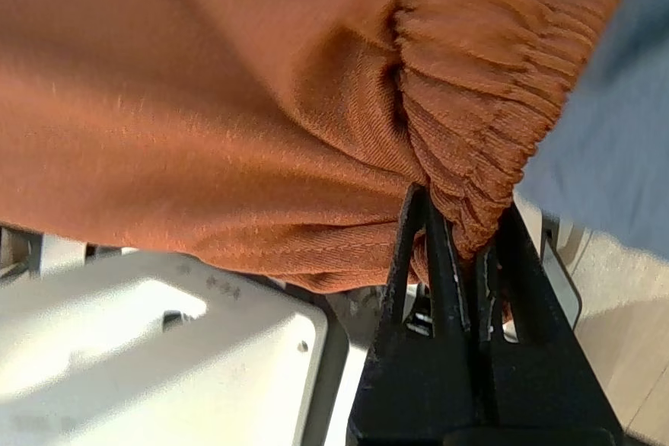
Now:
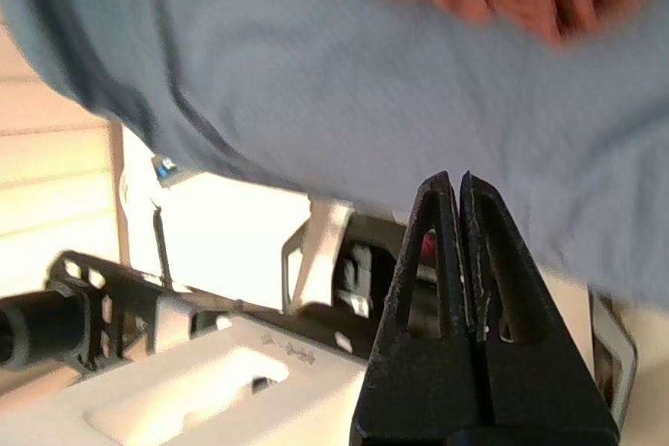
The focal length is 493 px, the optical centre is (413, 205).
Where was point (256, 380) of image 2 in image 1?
[167, 316]
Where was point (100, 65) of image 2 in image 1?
out of view
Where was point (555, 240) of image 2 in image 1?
[557, 160]
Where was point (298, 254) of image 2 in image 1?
hidden
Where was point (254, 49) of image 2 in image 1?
out of view
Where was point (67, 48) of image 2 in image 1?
out of view
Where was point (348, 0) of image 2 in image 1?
out of view
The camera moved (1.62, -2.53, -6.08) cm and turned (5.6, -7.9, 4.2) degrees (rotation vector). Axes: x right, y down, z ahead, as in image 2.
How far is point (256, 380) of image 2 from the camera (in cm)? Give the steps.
Match in image 1: (167, 316)
Lens distortion: small
Without the rotation = (167, 316) rotated by (-5.6, 7.9, -4.2) degrees = (251, 375)
Parallax in x = 251 - 256 = -5 px, too small to triangulate
Estimated depth ≈ 45.7 cm
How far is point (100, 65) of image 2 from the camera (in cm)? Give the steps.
Match in image 1: out of view, so can't triangulate
Estimated depth ≈ 41.5 cm
